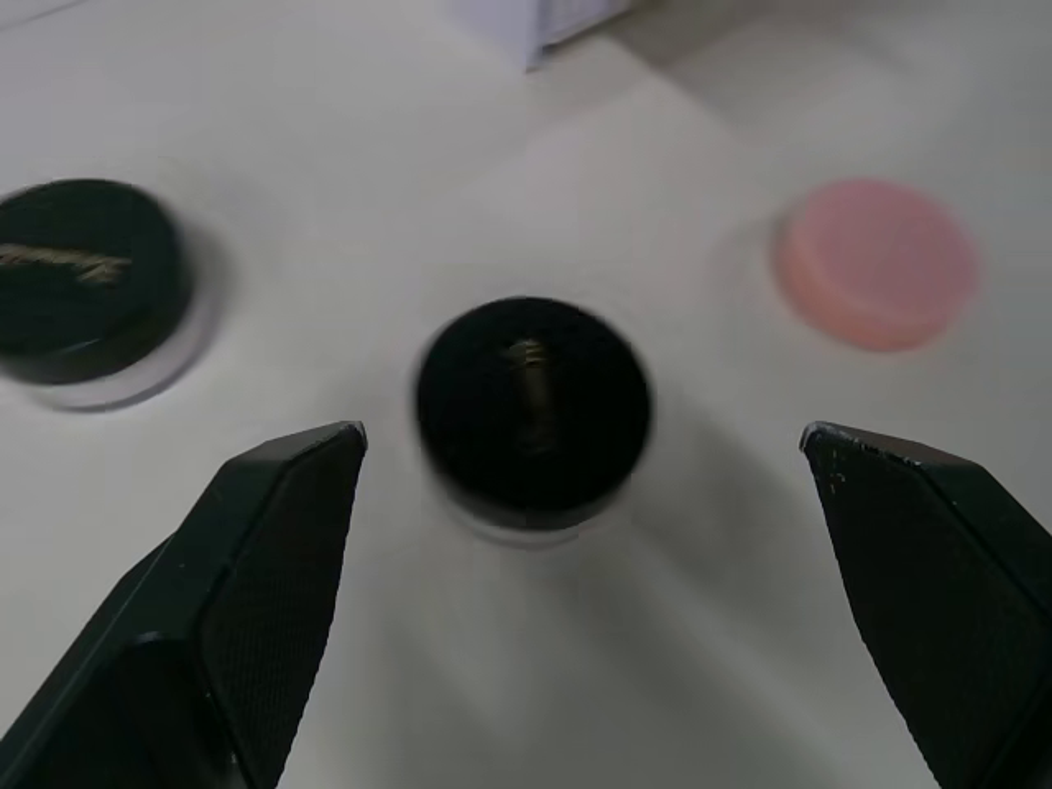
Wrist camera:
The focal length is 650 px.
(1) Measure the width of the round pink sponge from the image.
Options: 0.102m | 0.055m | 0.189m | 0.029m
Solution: 0.055m
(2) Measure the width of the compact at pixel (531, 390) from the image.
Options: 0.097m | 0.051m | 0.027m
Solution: 0.051m
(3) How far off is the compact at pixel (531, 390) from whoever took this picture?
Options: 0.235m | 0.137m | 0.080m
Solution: 0.137m
